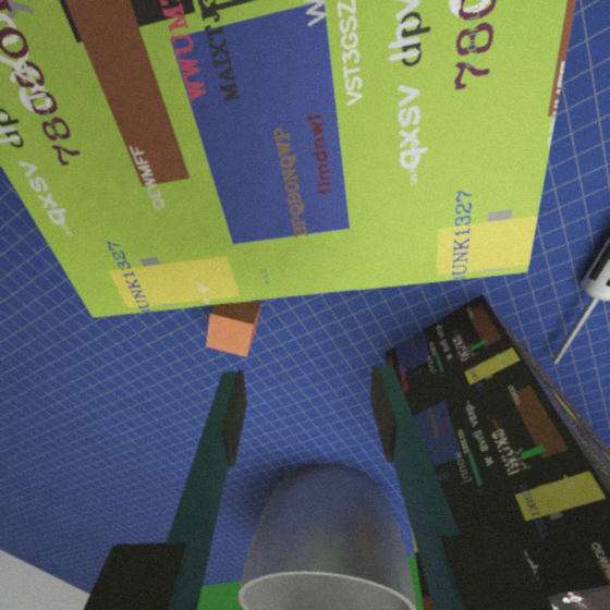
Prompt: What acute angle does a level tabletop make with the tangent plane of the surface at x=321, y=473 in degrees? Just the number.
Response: 68

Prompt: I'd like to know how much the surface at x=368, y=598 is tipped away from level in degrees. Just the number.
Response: 85

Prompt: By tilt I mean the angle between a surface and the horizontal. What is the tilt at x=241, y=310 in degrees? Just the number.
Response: 90

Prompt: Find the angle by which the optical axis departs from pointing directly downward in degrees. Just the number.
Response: 34

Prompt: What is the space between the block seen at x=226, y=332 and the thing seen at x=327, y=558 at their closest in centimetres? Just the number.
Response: 14.8

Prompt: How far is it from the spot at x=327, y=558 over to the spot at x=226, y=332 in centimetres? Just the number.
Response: 17.9

